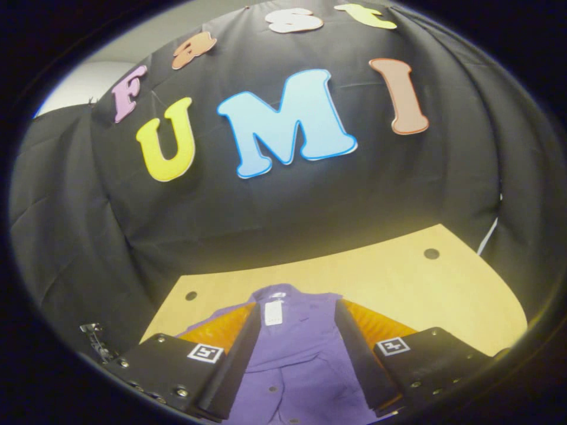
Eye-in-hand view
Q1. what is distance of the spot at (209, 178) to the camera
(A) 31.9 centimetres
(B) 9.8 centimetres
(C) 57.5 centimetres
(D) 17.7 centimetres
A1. (C) 57.5 centimetres

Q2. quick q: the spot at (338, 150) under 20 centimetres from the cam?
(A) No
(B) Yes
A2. (A) No

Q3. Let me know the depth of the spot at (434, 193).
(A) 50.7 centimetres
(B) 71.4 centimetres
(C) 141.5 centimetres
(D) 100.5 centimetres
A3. (A) 50.7 centimetres

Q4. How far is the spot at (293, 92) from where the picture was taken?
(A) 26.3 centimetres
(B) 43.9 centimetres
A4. (B) 43.9 centimetres

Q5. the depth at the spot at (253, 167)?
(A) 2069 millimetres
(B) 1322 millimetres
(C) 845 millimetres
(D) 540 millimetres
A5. (D) 540 millimetres

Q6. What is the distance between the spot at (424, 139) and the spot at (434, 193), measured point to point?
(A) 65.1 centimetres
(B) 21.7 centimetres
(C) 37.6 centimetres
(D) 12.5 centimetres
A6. (B) 21.7 centimetres

